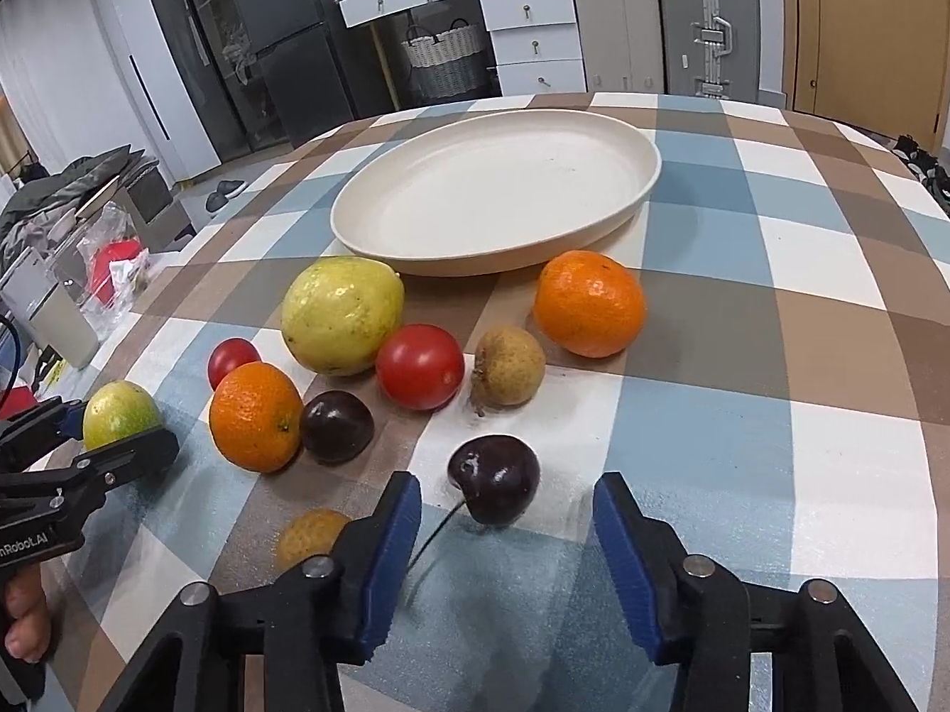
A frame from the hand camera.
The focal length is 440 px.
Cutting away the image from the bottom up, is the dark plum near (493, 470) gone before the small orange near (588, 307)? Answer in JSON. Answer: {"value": "yes"}
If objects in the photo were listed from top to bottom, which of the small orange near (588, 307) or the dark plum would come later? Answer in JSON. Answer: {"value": "the dark plum"}
